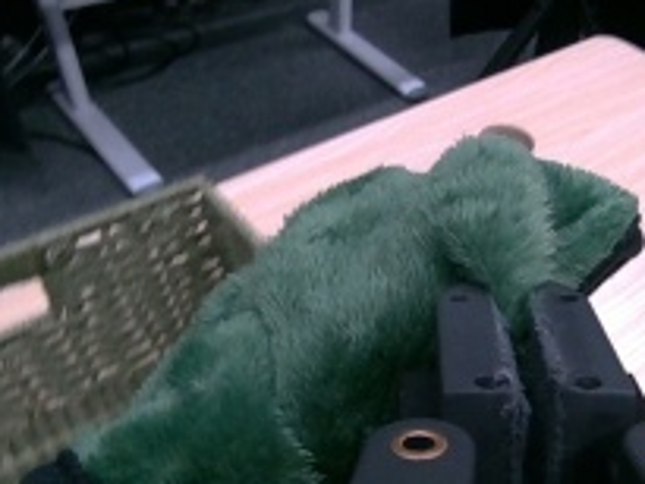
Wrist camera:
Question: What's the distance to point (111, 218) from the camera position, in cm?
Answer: Point (111, 218) sits about 35.1 cm away.

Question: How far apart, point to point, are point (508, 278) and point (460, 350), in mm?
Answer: 31 mm or so.

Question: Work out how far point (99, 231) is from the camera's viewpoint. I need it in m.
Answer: That's 0.351 m.

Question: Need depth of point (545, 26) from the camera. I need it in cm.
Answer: Its depth is about 177.2 cm.

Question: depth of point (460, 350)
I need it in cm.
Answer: It's 8.6 cm away.

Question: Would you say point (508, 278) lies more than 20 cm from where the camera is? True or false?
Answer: false

